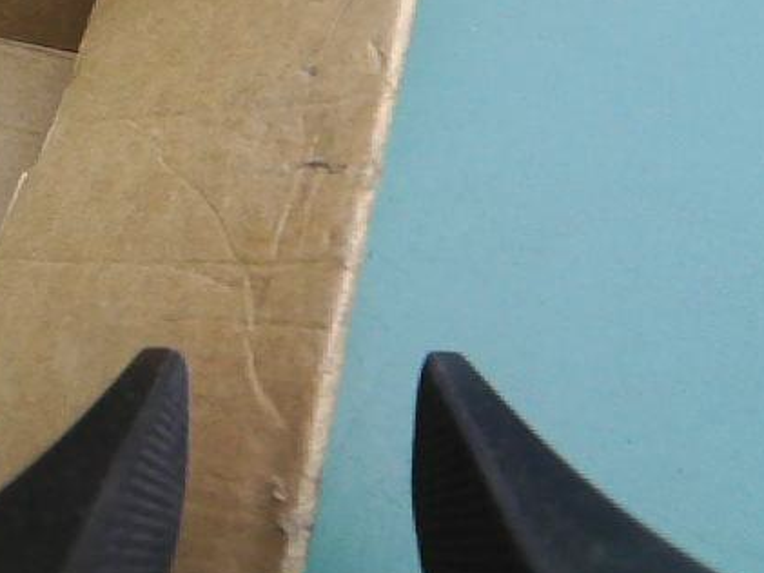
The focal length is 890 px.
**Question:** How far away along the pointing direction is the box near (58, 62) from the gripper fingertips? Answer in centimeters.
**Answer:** 18.0 centimetres

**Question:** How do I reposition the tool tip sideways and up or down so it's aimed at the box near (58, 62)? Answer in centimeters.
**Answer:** left 7.7 centimetres / up 0.6 centimetres

